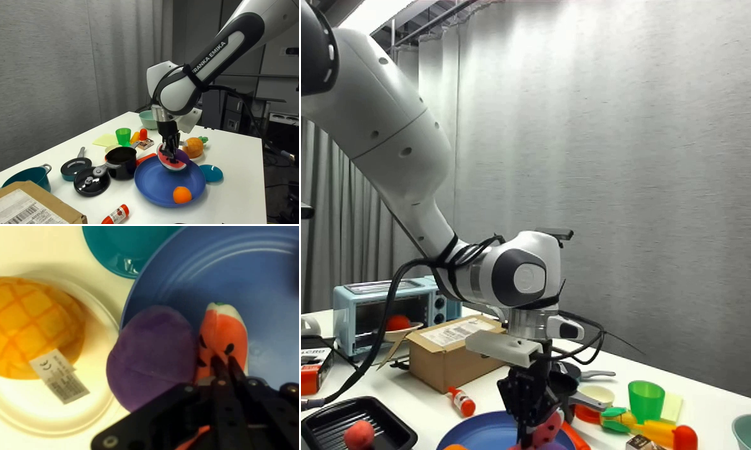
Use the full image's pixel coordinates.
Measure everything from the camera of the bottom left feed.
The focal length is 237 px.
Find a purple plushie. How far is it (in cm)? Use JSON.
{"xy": [153, 357], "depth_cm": 15.8}
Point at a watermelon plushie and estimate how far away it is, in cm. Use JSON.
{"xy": [225, 325], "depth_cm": 16.2}
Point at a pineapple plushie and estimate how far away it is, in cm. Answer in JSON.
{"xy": [23, 327], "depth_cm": 17.1}
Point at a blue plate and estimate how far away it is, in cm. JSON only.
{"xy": [281, 332], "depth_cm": 22.8}
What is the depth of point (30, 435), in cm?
27.3
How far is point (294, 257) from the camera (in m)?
0.212
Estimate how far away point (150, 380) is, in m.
0.158
